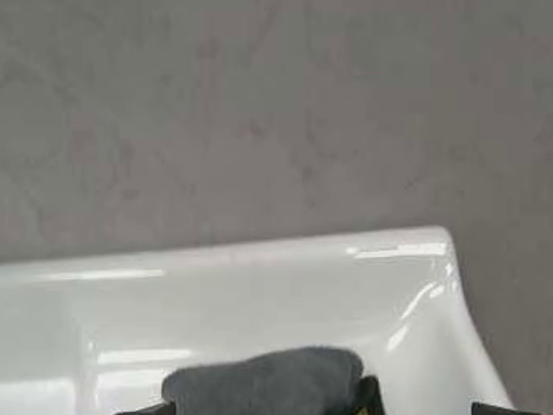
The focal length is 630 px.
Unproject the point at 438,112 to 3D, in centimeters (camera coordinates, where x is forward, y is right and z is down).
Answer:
(32.5, 8.4, -4.9)

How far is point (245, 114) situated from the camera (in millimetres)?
325

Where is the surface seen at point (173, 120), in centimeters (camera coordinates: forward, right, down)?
(32.5, -5.3, -4.4)

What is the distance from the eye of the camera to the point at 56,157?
332mm

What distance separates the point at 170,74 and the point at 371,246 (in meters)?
0.138

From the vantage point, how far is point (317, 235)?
0.351m

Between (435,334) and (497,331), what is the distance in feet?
0.319

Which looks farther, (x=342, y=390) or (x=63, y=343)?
(x=63, y=343)

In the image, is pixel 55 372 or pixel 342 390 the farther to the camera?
pixel 55 372

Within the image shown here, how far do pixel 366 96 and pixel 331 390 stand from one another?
0.148 meters

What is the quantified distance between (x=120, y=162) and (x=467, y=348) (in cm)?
20.0

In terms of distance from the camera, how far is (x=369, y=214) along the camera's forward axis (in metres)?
0.346

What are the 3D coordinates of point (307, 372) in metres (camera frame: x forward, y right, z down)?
(0.288, 0.015, 0.079)

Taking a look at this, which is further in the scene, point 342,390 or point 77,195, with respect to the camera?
point 77,195

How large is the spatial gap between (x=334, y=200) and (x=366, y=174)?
0.022 meters

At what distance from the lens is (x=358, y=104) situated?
12.72 inches

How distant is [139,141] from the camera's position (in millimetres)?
329

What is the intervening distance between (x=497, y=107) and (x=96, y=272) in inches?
9.09

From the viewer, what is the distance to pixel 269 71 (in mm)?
316

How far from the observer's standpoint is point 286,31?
1.016ft

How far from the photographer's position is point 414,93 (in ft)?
1.052
